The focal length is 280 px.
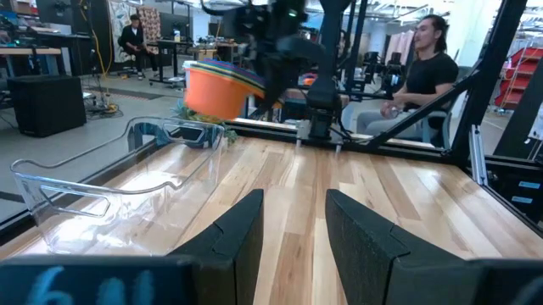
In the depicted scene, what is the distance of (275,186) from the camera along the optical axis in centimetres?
52.2

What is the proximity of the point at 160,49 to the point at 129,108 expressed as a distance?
4.671 ft

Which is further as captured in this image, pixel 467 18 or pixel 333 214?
pixel 467 18

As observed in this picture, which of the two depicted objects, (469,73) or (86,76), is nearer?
(469,73)

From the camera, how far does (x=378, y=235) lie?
0.227 ft

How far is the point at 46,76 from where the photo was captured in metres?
2.751

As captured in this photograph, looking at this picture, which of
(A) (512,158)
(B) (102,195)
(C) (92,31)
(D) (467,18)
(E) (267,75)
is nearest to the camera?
(B) (102,195)

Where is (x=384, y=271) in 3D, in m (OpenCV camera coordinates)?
(0.025, 0.027, 0.062)

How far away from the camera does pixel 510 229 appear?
0.453m

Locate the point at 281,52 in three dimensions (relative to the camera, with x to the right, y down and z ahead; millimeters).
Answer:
(10, -125, 336)

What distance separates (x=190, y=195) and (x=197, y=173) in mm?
84

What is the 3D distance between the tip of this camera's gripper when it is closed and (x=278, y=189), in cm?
40.9

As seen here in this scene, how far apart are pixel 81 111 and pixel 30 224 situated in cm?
327.4

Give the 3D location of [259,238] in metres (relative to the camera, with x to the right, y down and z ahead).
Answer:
(-0.005, 0.027, 0.089)

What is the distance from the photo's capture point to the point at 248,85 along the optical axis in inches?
14.44

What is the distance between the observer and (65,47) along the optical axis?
3391mm

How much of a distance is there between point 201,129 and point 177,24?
4.473 metres

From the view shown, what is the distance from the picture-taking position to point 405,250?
61 mm

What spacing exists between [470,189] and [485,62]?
30.1cm

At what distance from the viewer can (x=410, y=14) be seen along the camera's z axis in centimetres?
316.3

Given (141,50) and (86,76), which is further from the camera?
(141,50)

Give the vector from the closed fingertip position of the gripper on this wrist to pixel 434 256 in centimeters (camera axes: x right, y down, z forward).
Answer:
(2.5, 0.3, -5.1)

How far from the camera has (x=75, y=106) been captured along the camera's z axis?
9.629ft

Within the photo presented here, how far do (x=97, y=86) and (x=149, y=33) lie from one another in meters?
1.123

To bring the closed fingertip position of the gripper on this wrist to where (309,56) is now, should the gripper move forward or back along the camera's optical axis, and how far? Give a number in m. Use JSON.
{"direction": "forward", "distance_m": 0.223}

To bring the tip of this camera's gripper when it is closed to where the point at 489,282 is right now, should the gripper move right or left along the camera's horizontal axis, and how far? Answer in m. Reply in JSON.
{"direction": "right", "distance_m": 0.019}

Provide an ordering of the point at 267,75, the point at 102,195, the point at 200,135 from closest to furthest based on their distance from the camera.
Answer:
1. the point at 102,195
2. the point at 267,75
3. the point at 200,135
